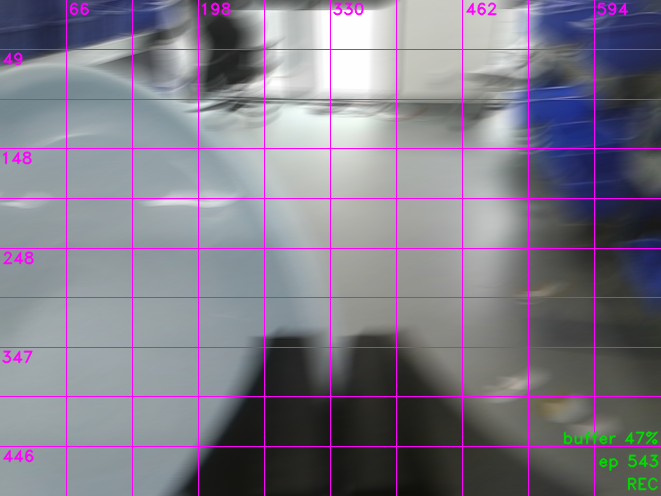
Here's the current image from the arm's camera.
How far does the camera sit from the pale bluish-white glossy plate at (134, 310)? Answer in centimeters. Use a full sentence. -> The distance between the lens and the pale bluish-white glossy plate at (134, 310) is 16.4 centimetres.
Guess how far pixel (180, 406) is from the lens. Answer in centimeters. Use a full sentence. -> Measured from the camera, pixel (180, 406) is 15.9 centimetres away.
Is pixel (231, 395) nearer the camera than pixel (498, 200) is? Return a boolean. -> True
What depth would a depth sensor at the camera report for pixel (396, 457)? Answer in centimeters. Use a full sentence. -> From where the picture was taken, pixel (396, 457) is about 7.8 centimetres away.
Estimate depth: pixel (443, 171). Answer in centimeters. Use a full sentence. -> The camera sees pixel (443, 171) at a depth of 317.8 centimetres.
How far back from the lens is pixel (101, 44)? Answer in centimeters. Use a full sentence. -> From where the picture was taken, pixel (101, 44) is about 290.7 centimetres away.
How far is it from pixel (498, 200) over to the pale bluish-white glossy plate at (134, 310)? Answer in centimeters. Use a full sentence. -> Taking depth into account, pixel (498, 200) and the pale bluish-white glossy plate at (134, 310) are 275.5 centimetres apart.
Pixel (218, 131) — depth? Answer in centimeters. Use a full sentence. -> Pixel (218, 131) has a depth from the camera of 13.4 centimetres.
